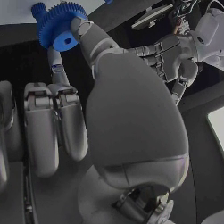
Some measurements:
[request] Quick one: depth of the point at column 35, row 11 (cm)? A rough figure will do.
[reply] 12 cm from the camera.
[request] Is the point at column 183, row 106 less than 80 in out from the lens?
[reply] No.
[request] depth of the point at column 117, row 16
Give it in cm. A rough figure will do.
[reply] About 43 cm.
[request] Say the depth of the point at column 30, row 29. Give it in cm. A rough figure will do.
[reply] The depth is 17 cm.
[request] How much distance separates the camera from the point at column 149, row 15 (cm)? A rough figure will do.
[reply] 131 cm from the camera.
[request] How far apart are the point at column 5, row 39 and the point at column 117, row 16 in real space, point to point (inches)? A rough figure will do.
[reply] Estimated: 17 in.
